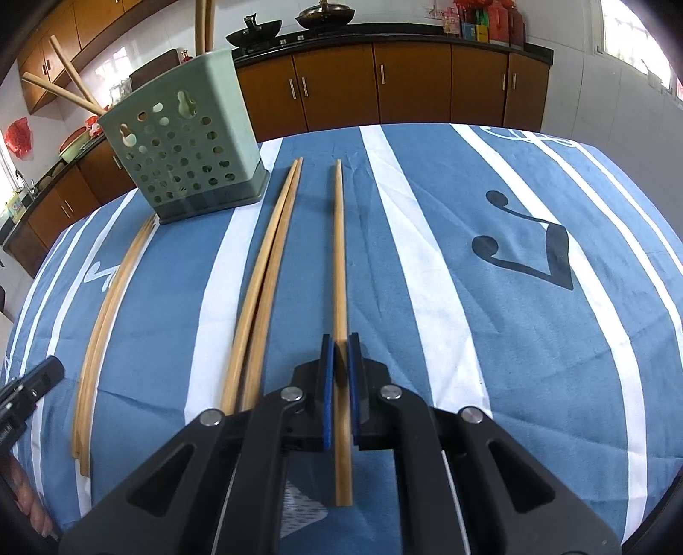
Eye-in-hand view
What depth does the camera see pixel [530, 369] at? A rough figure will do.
approximately 4 inches
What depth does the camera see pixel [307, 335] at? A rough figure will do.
approximately 5 inches
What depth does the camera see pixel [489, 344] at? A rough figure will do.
approximately 5 inches
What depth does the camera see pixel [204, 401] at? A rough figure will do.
approximately 5 inches
